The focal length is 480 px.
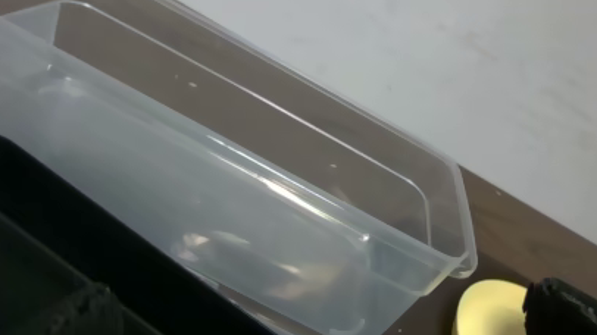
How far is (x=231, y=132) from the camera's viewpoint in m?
0.387

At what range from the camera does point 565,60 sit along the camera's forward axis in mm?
524

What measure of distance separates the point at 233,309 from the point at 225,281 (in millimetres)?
55

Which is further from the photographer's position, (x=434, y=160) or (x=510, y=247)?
(x=510, y=247)

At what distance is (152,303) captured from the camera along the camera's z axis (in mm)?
265

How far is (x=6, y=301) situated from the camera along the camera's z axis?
0.792 feet

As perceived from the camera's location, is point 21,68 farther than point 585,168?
No

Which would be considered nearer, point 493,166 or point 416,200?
point 416,200

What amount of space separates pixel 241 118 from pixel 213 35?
0.067 metres

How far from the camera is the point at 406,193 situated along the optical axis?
1.209 feet

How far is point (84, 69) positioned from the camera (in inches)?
9.37

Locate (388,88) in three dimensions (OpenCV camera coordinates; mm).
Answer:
(113, -98, 586)

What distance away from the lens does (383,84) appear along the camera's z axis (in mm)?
585

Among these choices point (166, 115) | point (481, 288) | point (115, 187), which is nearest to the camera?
point (166, 115)

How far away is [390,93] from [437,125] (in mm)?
73

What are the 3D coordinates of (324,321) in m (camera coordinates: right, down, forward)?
(0.017, 0.096, 0.306)

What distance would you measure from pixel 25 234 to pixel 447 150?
48.0 cm

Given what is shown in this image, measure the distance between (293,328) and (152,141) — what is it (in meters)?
0.143

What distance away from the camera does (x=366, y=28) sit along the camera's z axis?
1.829 ft

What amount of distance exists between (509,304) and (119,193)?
333 millimetres

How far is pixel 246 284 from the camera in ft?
0.983

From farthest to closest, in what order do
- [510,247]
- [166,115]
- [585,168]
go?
[585,168], [510,247], [166,115]

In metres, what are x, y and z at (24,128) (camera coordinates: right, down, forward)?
(-0.155, -0.022, 0.275)
